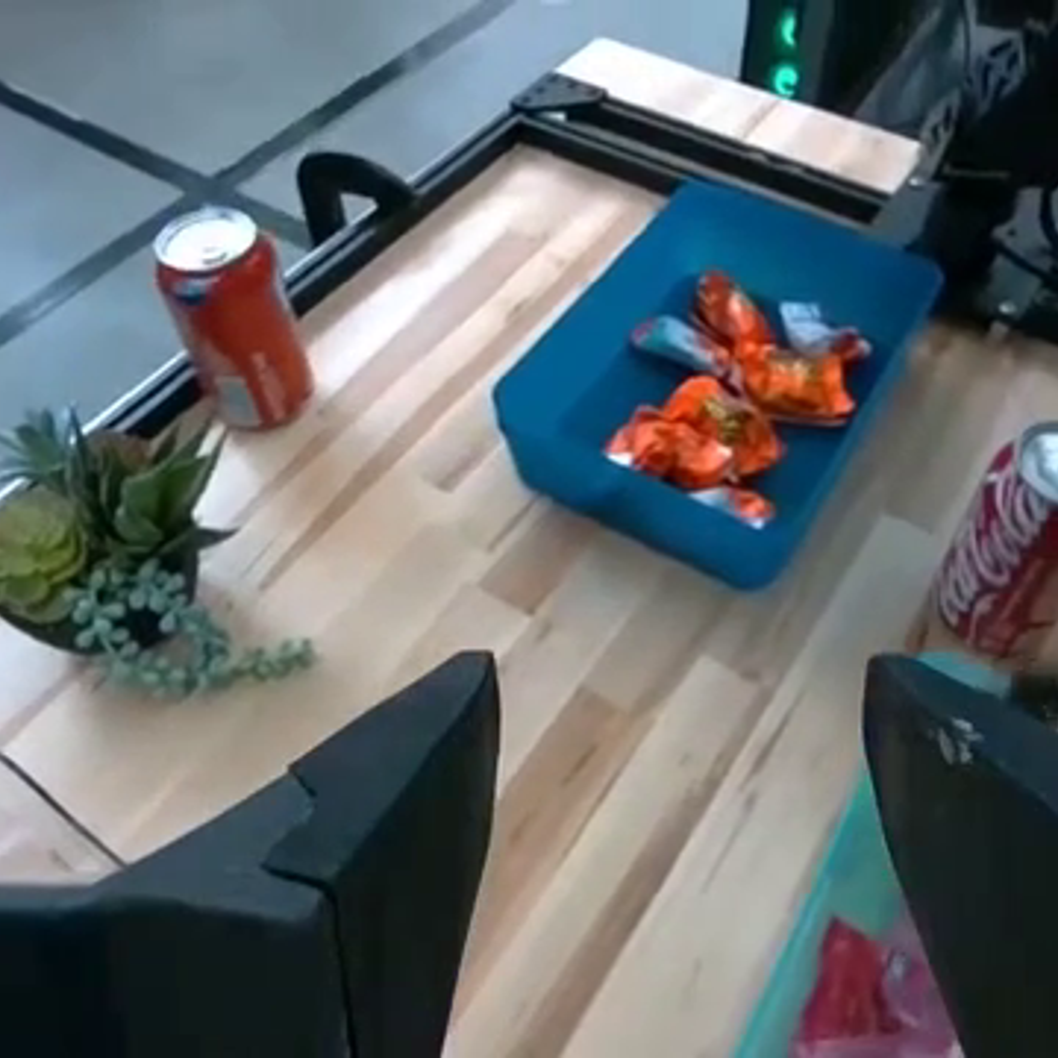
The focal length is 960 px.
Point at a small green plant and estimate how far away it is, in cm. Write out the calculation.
Pixel: (86, 545)
Edge pixels: (122, 681), (154, 443)
Span in the image = sqrt((154 - 122)**2 + (681 - 443)**2) = 240 px
Physical span ~ 11.9 cm
Distance = focal length * physical span / span in the image = 960 * 11.9 / 240 = 47.6 cm
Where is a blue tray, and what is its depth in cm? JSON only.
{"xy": [577, 383], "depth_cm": 61.3}
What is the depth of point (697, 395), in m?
0.585
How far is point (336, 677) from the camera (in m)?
0.500
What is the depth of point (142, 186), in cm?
219.7
